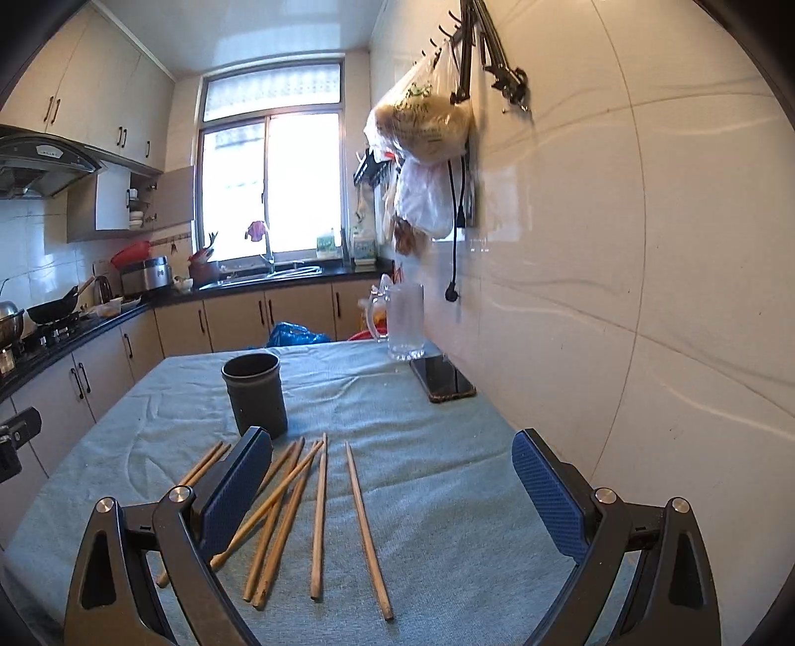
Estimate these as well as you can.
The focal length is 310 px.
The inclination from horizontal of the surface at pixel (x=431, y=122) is 85 degrees.
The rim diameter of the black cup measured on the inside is 2.8 inches.
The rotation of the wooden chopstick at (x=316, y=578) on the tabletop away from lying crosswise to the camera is 82 degrees.
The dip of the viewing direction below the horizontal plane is 15 degrees.
